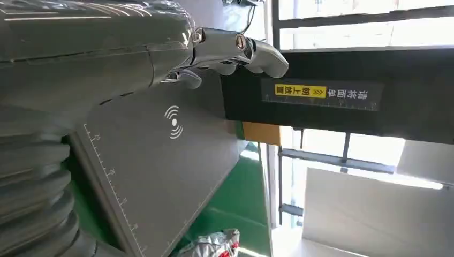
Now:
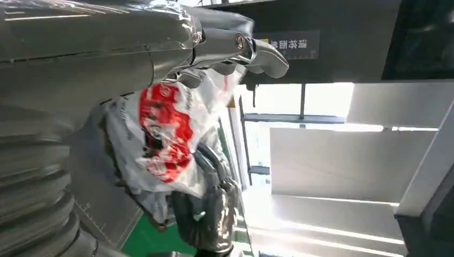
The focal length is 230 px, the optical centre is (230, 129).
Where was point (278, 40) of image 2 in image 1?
[336, 89]
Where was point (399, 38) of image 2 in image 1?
out of view
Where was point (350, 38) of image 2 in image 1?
[417, 94]
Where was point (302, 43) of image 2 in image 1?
[362, 94]
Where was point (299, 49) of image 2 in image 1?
[357, 99]
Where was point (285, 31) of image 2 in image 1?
[345, 81]
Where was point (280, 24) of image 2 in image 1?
[341, 74]
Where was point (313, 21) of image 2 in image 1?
[377, 74]
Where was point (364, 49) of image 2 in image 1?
[433, 107]
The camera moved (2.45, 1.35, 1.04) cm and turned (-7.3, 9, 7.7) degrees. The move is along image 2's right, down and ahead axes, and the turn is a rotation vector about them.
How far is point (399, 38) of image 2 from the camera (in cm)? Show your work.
Same point in image 1: out of view, so can't triangulate
Estimated depth ≈ 35.1 cm
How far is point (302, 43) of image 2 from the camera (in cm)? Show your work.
Same point in image 1: (362, 94)
Lens distortion: small
With the camera's turn undone = (362, 94) rotated by (7.3, -9, -7.7) degrees = (314, 52)
Disparity in x = 314 − 302 = 12 px
Pixels from centre = 314 − 230 = 84 px
Depth = (focal length × move right − pixels from centre × move ahead) ÷ disparity = (230 × 2.45 − 84 × 1.04) ÷ 12 = (563.5 − 87.36) ÷ 12 = 476.14 ÷ 12 = 39.7 cm
